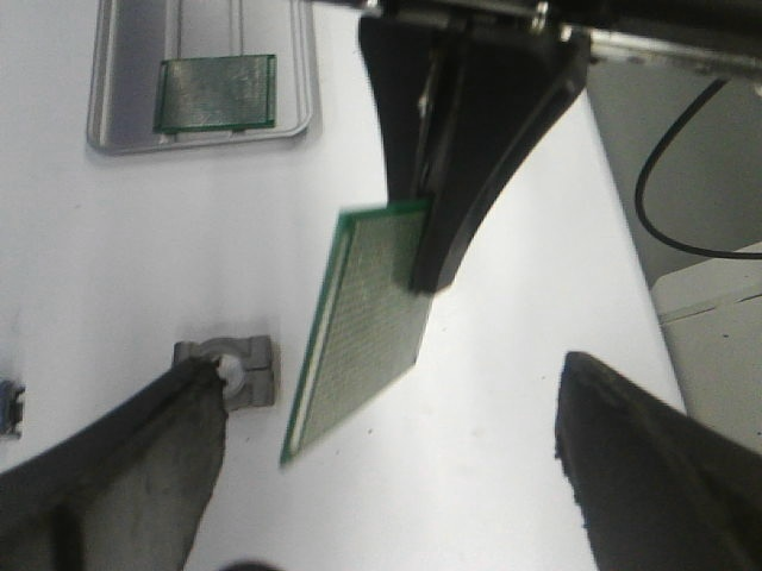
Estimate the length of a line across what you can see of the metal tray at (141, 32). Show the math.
Physical span ~ 14.8 cm
Edges: (93, 76), (312, 76)
Apparent span = 312 - 93 = 219 px
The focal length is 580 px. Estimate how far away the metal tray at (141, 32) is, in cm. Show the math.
Depth = focal length * physical span / apparent span = 580 * 14.8 / 219 = 39.2 cm
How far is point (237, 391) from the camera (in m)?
0.31
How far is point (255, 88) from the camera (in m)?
0.40
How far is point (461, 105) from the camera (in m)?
0.14
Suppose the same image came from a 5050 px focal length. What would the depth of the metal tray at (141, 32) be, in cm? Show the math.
Depth = focal length * physical span / apparent span = 5050 * 14.8 / 219 = 341.3 cm
